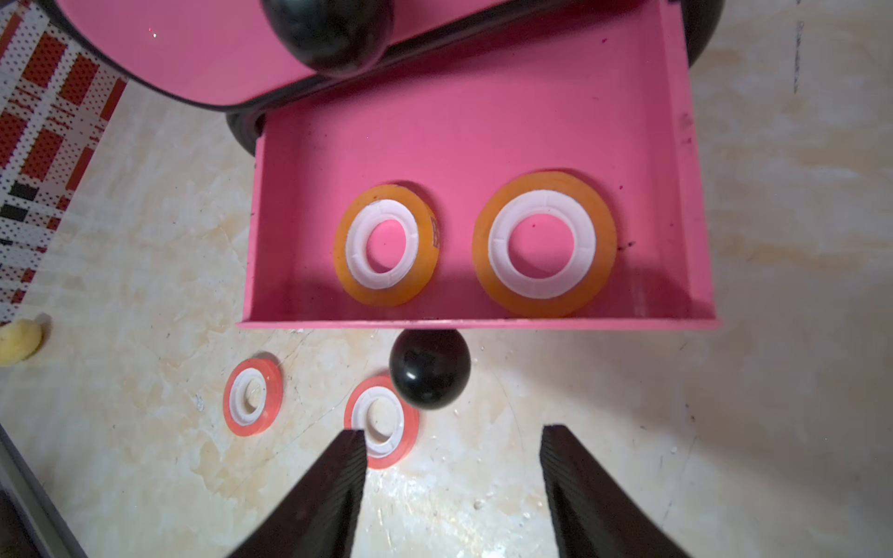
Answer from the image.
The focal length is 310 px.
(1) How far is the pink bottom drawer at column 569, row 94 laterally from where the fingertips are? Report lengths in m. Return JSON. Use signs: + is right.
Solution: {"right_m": 0.048}
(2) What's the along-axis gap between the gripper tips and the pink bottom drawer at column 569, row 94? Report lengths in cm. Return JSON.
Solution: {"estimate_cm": 8.3}
